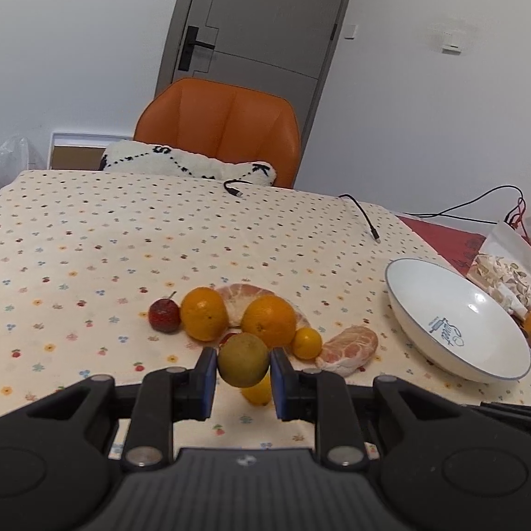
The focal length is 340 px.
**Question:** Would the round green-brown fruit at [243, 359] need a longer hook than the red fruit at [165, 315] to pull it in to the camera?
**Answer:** no

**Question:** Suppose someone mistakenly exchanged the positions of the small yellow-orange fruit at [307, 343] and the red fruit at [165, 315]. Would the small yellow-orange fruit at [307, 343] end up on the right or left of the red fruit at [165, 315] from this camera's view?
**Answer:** left

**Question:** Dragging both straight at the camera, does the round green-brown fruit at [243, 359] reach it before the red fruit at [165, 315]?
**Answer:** yes

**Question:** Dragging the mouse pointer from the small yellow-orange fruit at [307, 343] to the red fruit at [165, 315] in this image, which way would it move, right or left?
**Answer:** left

